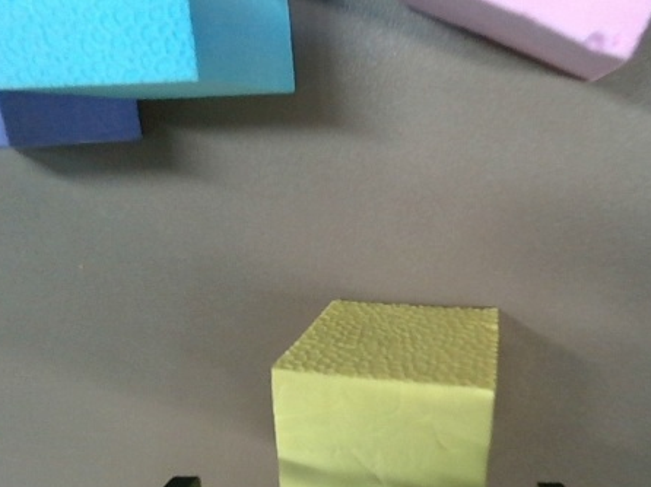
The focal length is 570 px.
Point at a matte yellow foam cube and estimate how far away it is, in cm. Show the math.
Pixel: (386, 387)
Edges: (277, 433), (490, 445)
Size in pixels = sqrt((490 - 277)^2 + (445 - 433)^2) = 213 px
Actual size: about 5.9 cm
Distance = focal length * actual size / size in pixels = 570 * 5.9 / 213 = 15.8 cm
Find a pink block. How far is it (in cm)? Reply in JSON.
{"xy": [569, 3], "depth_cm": 11.5}
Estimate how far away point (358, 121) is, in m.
0.188
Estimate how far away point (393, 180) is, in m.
0.192
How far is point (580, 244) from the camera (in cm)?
18.7
